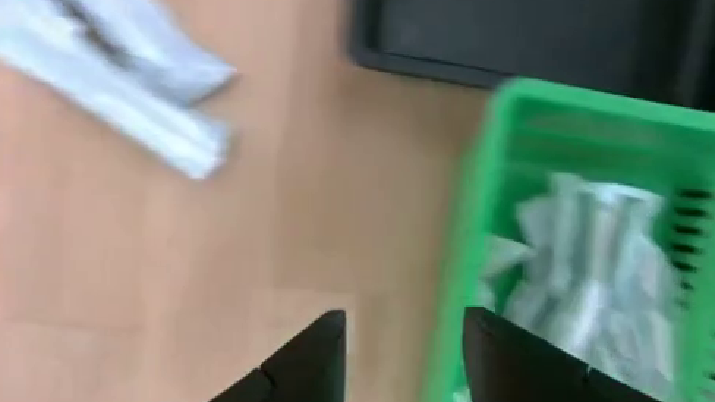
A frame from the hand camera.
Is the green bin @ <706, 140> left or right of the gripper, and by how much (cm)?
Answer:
right: 9.3 cm
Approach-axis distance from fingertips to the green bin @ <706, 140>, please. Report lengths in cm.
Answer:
4.6 cm
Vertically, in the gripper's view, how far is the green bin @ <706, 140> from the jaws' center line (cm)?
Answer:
up: 3.5 cm
